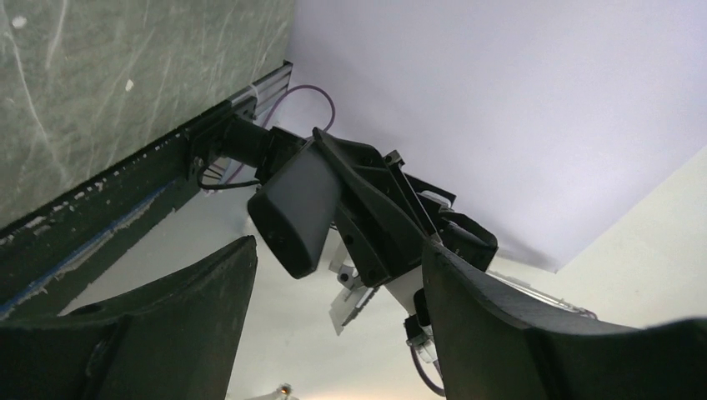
Q1. How far is the spot at [37, 232] from where the picture was taken? Roughly is fine. Tell me briefly.
A1. The depth of the spot at [37, 232] is 0.28 metres.

Q2. quick q: the spot at [574, 169] farther from cam than the spot at [36, 187]?
A2. yes

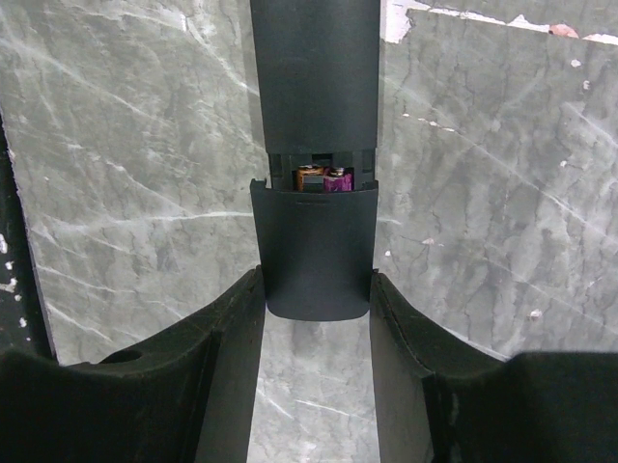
Q3. How far is the spot at [315, 133] from where the picture was taken? Roughly is fine. Tell me briefly.
A3. The depth of the spot at [315, 133] is 0.14 metres.

Q4. quick q: the spot at [70, 213] farther from cam than the spot at [107, 59]?
A4. yes

